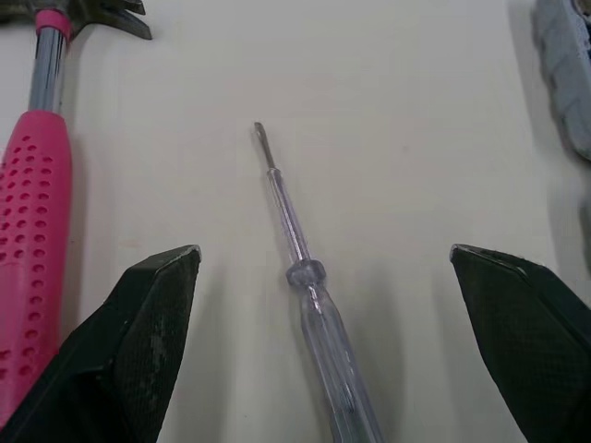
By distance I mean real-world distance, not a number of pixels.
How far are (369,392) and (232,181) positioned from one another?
8.4 cm

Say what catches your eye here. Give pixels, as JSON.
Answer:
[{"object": "clear-handled screwdriver", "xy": [277, 188]}]

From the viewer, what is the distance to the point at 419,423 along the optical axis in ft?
0.349

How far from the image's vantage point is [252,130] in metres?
0.144

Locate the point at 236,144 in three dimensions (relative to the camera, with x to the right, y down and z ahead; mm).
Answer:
(-23, -31, 141)

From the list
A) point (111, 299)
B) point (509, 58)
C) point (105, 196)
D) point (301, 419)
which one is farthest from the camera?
point (509, 58)

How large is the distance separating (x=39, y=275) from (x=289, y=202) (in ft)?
0.261

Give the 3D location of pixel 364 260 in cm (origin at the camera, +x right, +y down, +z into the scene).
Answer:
(2.3, 1.3, 12.7)

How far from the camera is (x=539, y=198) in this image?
143mm

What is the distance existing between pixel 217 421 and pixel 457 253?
8.1cm

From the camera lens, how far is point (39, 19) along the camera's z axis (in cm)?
14.6

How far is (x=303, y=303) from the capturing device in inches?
4.64

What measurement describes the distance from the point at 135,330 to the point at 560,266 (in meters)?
0.139

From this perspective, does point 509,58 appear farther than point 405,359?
Yes

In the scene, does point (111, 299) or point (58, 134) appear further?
point (58, 134)

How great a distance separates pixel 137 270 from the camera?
0.075 metres

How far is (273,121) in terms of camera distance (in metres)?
0.148

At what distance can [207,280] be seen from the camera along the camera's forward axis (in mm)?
119
